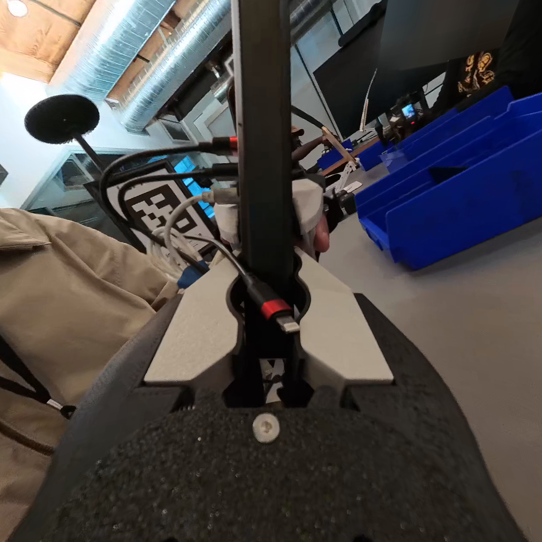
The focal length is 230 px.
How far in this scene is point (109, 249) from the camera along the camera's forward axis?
390mm

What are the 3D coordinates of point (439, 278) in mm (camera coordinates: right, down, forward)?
(214, 9, 289)

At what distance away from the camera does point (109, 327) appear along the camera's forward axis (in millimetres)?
321

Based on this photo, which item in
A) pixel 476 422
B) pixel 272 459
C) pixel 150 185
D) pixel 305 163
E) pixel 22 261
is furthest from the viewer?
pixel 305 163

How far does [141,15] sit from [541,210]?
331.6 cm

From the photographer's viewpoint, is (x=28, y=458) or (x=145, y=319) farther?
(x=145, y=319)

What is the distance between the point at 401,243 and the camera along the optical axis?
0.305m

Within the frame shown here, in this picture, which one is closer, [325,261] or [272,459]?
[272,459]

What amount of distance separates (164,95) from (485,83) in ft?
11.932

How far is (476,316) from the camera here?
21.9cm

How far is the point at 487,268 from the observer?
0.853 feet

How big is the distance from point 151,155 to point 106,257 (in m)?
0.322

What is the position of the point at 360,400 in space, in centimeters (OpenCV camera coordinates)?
(2.3, 3.3, 5.8)

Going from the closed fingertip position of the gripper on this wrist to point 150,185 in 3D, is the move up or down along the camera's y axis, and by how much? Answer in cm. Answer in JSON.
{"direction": "up", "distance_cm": 23.6}

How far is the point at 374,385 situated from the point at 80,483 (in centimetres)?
6.7

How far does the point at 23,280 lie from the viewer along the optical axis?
28.1 centimetres

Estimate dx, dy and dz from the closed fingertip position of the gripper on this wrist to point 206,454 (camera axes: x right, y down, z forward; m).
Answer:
(-0.012, 0.052, -0.107)

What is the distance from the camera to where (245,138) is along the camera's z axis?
0.098m

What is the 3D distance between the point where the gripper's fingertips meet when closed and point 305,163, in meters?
3.557

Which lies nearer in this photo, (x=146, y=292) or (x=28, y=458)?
(x=28, y=458)

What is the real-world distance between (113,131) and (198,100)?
6.829 ft

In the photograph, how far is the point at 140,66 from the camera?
3130mm

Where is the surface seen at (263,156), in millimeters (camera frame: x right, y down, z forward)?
(-3, -49, 98)

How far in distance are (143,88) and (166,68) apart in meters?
0.411

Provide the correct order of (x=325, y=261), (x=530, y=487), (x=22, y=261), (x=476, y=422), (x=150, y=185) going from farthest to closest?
(x=150, y=185), (x=325, y=261), (x=22, y=261), (x=476, y=422), (x=530, y=487)

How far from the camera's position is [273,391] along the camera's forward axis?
0.920 ft

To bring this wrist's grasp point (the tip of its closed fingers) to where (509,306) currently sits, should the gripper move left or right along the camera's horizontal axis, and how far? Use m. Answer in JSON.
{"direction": "right", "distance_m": 0.220}
